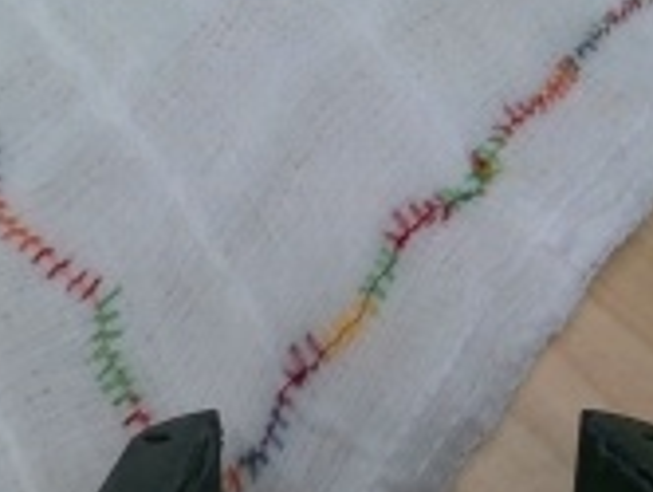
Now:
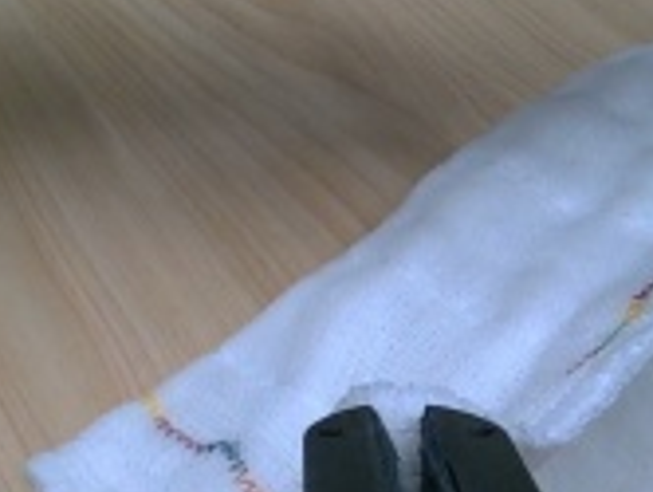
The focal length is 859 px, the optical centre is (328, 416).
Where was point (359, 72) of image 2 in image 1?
out of view
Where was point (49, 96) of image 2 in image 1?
out of view
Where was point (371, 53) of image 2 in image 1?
out of view
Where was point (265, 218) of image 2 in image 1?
out of view
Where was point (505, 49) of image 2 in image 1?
out of view
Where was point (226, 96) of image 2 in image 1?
out of view
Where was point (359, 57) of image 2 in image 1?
out of view
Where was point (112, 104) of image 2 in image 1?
out of view
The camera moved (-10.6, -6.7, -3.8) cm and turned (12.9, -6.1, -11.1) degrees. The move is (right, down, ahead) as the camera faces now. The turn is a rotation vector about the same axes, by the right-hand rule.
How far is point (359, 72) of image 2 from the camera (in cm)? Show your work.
In image 1: out of view, so can't triangulate
Estimated depth ≈ 27.6 cm
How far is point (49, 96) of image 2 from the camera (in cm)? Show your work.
In image 1: out of view, so can't triangulate
Estimated depth ≈ 25.2 cm
